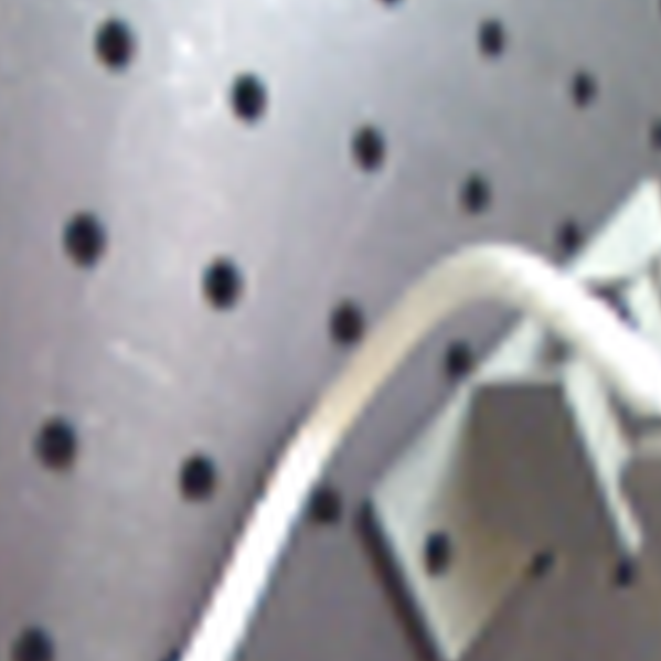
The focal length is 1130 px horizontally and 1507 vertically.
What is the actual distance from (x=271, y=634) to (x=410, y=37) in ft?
0.28

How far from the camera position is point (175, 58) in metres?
0.18

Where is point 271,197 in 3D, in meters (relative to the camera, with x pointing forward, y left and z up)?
(0.190, 0.010, 0.017)

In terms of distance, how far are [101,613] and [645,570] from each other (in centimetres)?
12.0

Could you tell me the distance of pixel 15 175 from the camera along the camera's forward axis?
0.551ft

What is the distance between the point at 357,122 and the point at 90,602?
0.08 m

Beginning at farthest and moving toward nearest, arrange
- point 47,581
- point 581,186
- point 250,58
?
point 581,186, point 250,58, point 47,581

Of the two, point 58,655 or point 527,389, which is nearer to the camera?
point 58,655

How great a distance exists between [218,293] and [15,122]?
0.04m

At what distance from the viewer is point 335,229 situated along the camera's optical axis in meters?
0.20

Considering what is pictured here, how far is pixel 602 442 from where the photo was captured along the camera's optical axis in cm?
18.8

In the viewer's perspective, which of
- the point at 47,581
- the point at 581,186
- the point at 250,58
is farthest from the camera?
the point at 581,186

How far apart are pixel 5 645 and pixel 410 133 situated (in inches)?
3.90

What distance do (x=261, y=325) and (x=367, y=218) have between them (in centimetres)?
2.6

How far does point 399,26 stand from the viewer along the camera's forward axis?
0.673 ft

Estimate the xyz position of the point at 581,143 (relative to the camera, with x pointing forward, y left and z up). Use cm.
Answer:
(22.7, -5.1, 2.9)

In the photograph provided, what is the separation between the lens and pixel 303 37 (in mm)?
195

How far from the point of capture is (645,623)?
0.23 meters

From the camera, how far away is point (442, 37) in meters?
0.21

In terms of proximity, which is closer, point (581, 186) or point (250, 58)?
point (250, 58)

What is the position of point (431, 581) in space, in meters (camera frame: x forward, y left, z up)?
(0.200, -0.018, -0.034)

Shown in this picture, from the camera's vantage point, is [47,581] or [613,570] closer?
[47,581]

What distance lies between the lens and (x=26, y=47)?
0.17m
